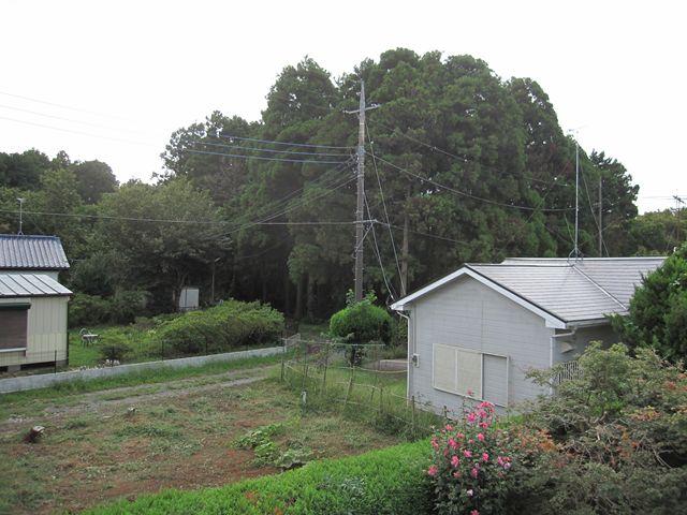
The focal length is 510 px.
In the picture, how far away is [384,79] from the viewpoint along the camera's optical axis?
2348 cm

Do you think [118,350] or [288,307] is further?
[288,307]

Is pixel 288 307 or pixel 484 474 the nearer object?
pixel 484 474

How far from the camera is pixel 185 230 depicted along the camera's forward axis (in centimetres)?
2761

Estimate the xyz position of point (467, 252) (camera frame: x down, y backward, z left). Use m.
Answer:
(-0.21, -22.00, -5.40)

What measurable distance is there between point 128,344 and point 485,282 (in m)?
12.0

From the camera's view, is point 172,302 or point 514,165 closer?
point 514,165

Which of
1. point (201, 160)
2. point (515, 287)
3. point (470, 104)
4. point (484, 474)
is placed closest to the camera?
point (484, 474)

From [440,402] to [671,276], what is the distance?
5498mm

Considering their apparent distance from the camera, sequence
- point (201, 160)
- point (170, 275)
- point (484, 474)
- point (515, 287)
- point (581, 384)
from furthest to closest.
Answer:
point (201, 160) → point (170, 275) → point (515, 287) → point (581, 384) → point (484, 474)

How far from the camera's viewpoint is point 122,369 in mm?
15203

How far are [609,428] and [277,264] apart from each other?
27.1 m

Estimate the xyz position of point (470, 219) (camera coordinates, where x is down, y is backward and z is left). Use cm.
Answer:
(-169, -2244, -565)

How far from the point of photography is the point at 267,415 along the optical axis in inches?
450

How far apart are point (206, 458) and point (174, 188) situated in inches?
900

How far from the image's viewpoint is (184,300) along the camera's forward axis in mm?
30828

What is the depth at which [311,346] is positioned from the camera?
17641 millimetres

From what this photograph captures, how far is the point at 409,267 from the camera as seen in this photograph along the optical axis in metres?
22.6

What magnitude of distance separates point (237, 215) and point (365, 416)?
2320cm

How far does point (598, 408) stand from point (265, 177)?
23884 millimetres

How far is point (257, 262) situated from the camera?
3098cm

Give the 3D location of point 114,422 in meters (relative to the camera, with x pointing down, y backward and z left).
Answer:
(3.54, -10.87, 4.93)

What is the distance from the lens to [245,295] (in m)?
35.7
